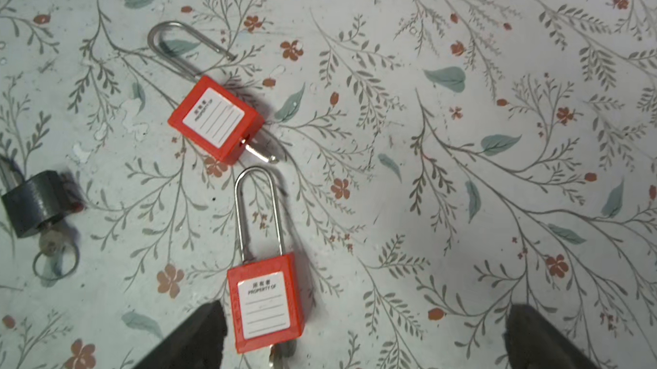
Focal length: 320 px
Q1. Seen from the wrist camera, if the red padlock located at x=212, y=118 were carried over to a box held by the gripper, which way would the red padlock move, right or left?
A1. right

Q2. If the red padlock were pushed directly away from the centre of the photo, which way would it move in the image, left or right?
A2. left

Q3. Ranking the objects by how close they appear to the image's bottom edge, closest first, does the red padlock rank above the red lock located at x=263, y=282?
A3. no

